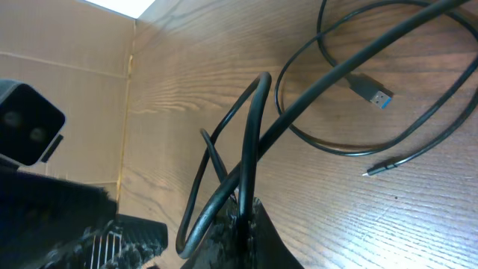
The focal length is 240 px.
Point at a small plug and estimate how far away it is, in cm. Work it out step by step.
Pixel: (366, 86)
Endpoints: (363, 97), (374, 80)
Size in pixels = √((374 − 363)² + (97 − 80)²) = 20 px
True size ≈ 2.0 cm
Distance = focal length × true size ÷ size in pixels = 240 × 2.0 ÷ 20 = 24.0 cm
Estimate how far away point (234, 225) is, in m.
0.08
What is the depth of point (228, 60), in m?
0.42
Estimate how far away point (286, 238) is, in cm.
30.0
